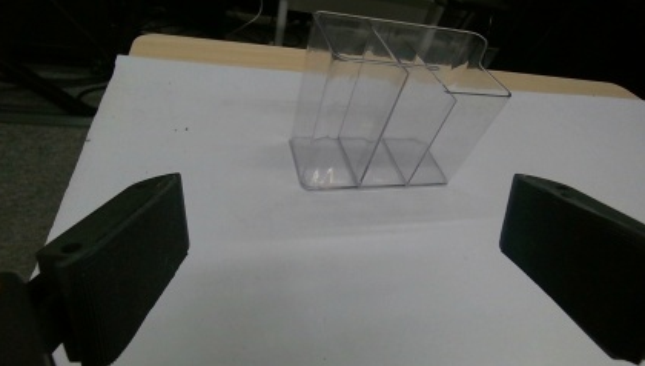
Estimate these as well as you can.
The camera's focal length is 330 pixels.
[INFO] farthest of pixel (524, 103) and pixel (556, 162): pixel (524, 103)
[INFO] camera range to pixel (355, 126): 0.22 meters
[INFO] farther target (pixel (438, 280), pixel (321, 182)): pixel (321, 182)
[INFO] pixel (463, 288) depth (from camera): 0.21 meters
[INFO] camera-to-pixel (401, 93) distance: 0.19 meters
